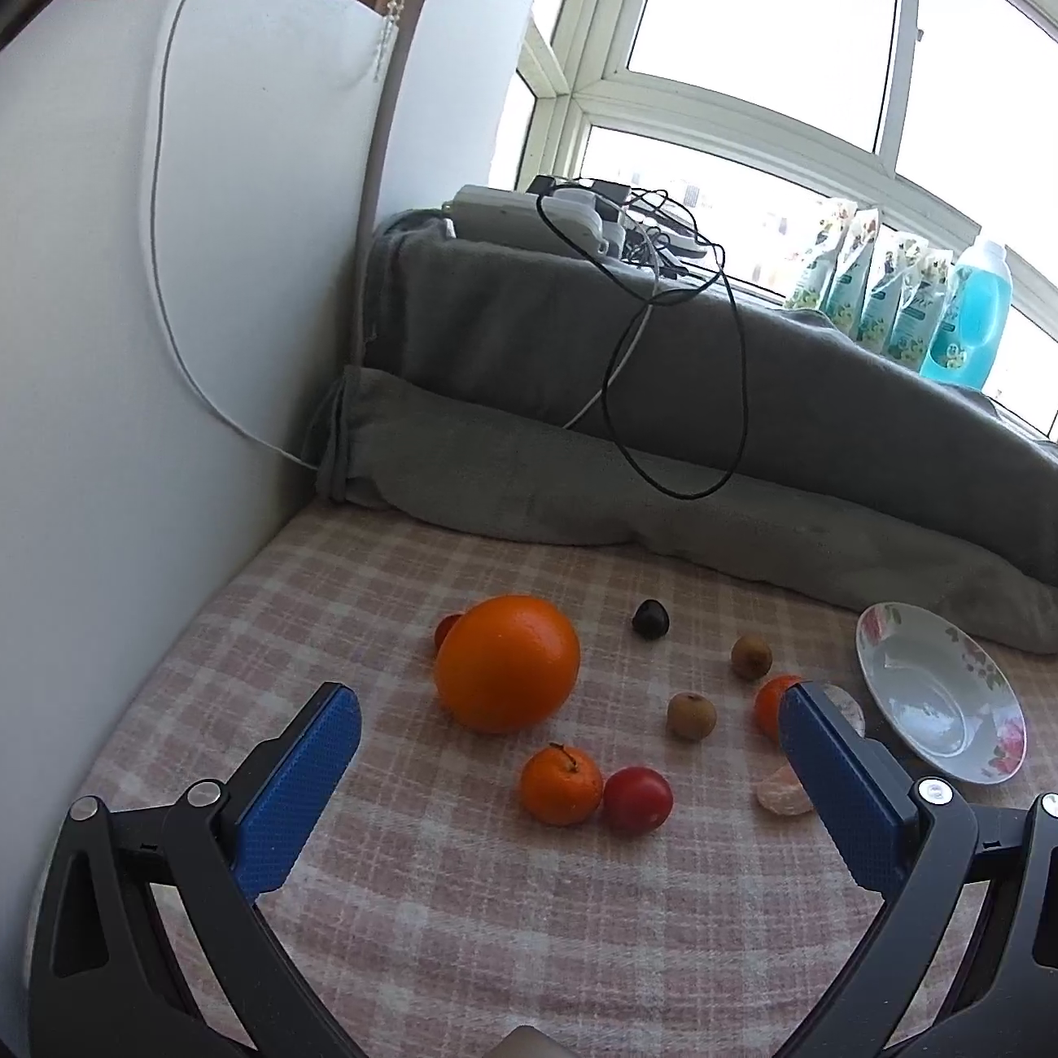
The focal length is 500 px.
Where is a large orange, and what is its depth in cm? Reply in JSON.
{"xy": [509, 659], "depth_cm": 21.1}
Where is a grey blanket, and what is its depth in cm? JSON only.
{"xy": [518, 332], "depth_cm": 35.7}
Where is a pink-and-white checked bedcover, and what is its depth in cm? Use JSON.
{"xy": [441, 920], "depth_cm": 15.1}
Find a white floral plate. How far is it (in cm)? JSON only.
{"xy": [938, 688], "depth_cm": 30.9}
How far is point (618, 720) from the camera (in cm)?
25.9
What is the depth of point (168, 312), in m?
0.171
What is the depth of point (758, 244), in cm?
93.0
